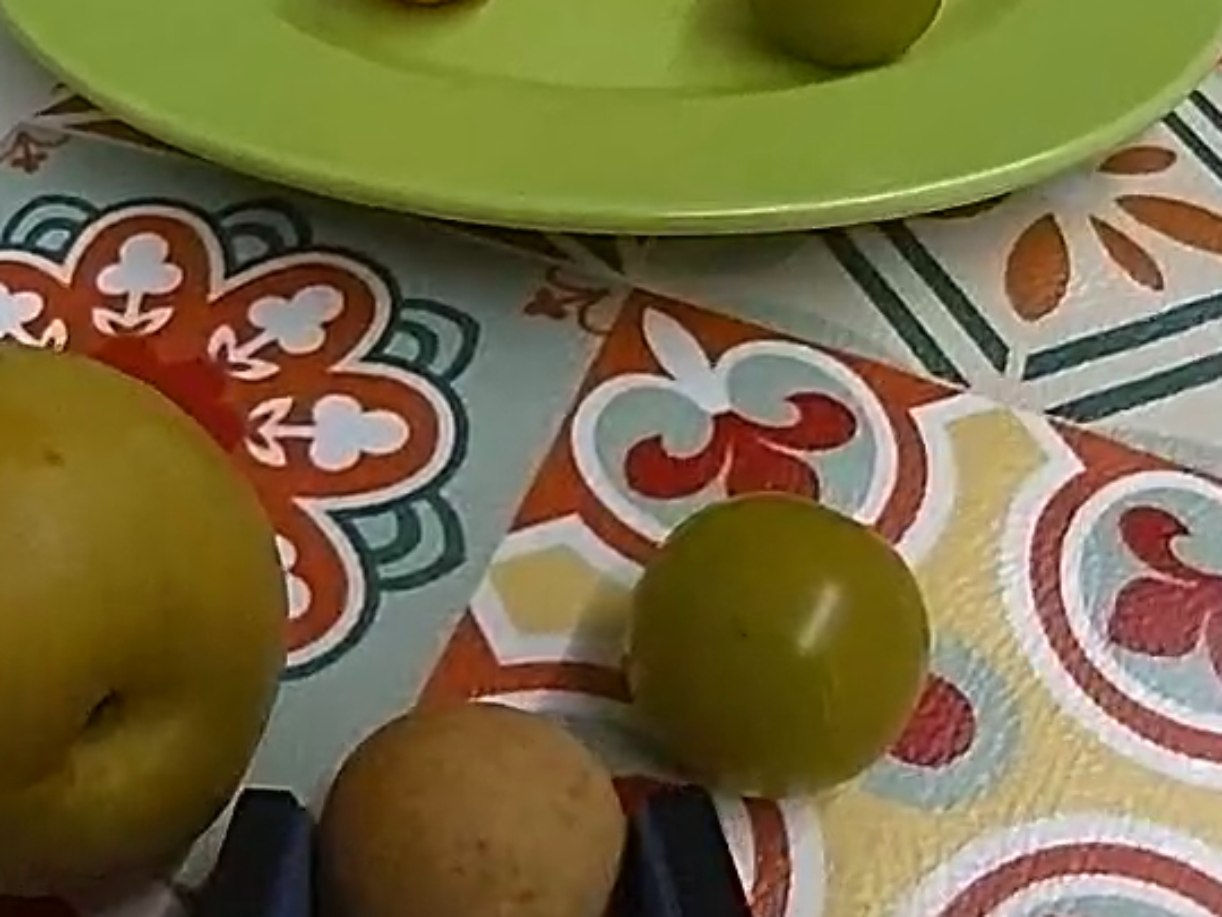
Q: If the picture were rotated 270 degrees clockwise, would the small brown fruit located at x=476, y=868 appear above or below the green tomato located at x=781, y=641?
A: Below
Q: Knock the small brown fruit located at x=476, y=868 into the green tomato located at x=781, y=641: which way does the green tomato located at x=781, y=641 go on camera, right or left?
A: Right
